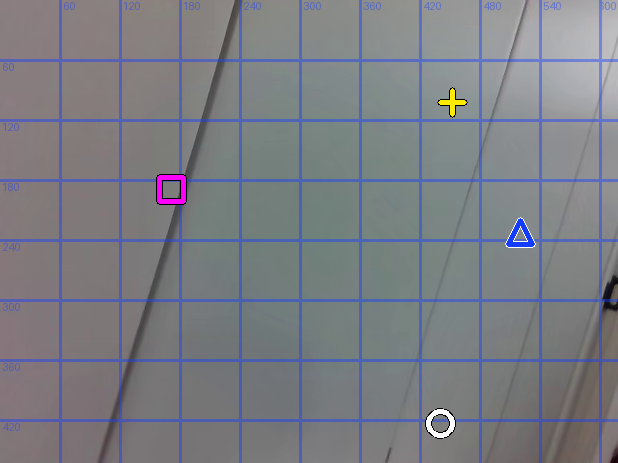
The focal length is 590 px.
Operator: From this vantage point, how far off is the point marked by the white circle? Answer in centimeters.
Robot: 61.8 cm
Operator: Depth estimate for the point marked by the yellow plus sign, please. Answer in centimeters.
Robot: 51.2 cm
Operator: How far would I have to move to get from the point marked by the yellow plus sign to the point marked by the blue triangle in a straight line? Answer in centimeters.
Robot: 20.9 cm
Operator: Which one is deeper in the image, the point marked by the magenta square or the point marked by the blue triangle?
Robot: the point marked by the blue triangle
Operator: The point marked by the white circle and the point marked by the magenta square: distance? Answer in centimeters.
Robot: 42.2 cm
